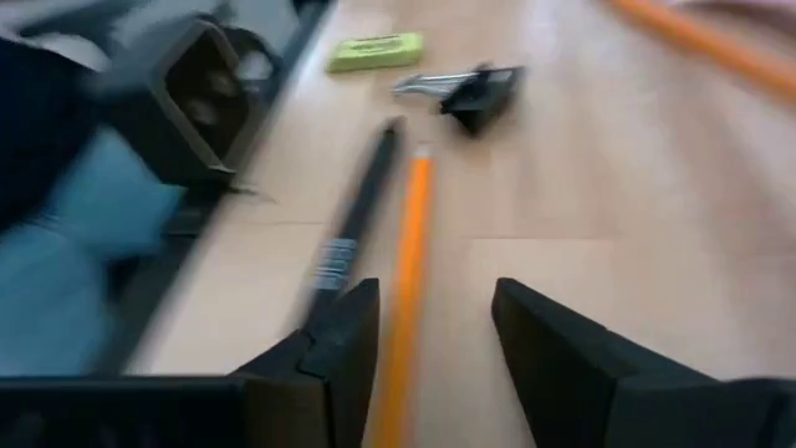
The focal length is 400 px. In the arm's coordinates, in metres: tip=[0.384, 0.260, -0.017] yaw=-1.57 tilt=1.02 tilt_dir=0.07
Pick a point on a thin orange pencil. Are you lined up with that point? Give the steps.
Thin orange pencil: at (401, 286)
Going straight down, the gripper lands at: (438, 293)
Offset right in the picture ≈ -0.009 m
Offset up in the picture ≈ 0.001 m
Picture right, in the arm's axes = (cos(yaw), sin(yaw)) = (cos(-1.57), sin(-1.57)) = (0.001, -1.000)
Picture up, in the arm's axes = (-sin(yaw), cos(yaw)) = (1.000, 0.001)
Move = offset right * picture right + offset up * picture up = -0.009 * (0.001, -1.000) + 0.001 * (1.000, 0.001) = (0.001, 0.009) m
New position = tip + move = (0.384, 0.260) + (0.001, 0.009) = (0.385, 0.269) m
Distance to move = sqrt(0.001^2 + 0.009^2) = 0.009 m
Lined up (within 0.02 m)? 0.009 < 0.02, so yes
